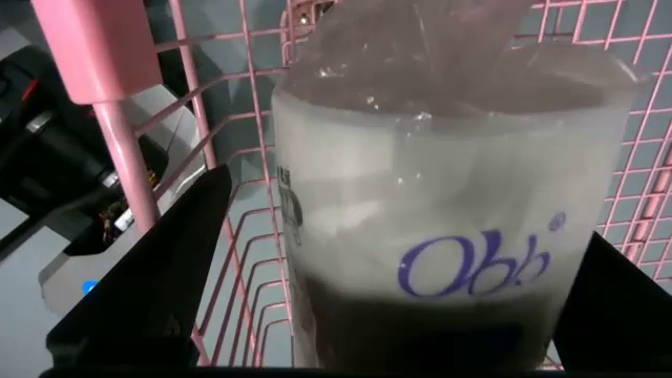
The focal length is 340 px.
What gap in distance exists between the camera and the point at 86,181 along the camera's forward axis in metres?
0.66

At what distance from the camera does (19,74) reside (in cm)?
57.0

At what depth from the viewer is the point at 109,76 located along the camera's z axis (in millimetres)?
97

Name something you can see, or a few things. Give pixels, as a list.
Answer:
- pack [452, 210]

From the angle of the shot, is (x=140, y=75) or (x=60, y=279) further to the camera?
(x=60, y=279)

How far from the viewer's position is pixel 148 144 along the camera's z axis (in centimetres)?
61.2

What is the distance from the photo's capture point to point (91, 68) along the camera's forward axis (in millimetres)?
94

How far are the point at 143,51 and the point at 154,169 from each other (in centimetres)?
59.0

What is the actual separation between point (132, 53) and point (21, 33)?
0.64 meters

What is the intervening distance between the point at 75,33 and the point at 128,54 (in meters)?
0.01

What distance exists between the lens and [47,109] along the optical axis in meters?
0.60

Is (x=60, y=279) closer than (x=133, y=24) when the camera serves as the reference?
No

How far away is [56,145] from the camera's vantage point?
628 mm

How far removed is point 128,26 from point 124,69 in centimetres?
1.4

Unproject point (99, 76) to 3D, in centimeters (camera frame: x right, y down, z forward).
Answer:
(-6.5, -3.1, 9.5)

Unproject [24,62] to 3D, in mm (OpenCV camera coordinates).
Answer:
(-498, -204, 557)

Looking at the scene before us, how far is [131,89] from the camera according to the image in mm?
104
